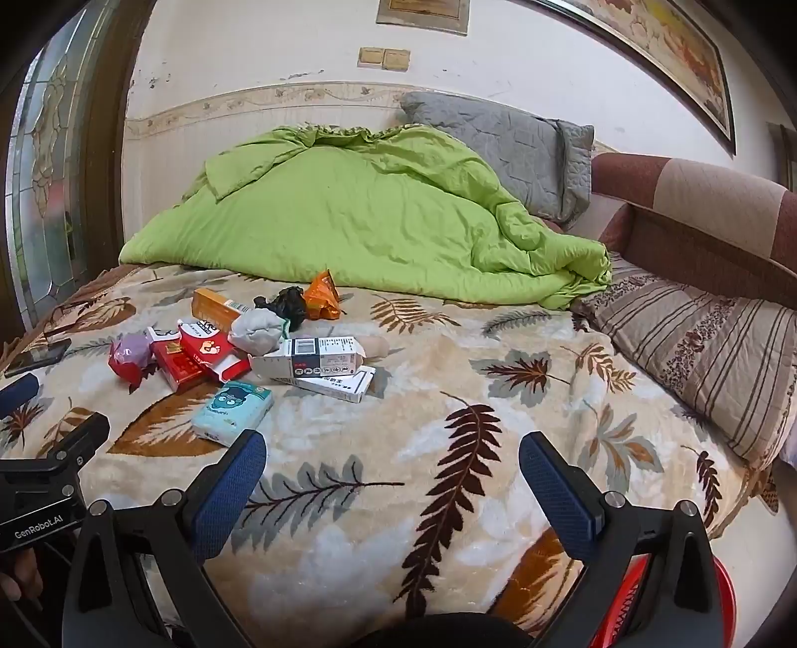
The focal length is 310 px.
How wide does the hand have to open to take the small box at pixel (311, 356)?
Measured across, the small box at pixel (311, 356) comes to 4.1 centimeters.
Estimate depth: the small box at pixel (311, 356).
From the viewpoint of this photo, the small box at pixel (311, 356) is 30.2 centimeters away.
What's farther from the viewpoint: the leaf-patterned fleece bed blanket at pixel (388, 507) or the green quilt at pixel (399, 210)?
Comparing how far the leaf-patterned fleece bed blanket at pixel (388, 507) and the green quilt at pixel (399, 210) are from the camera, the farther is the green quilt.
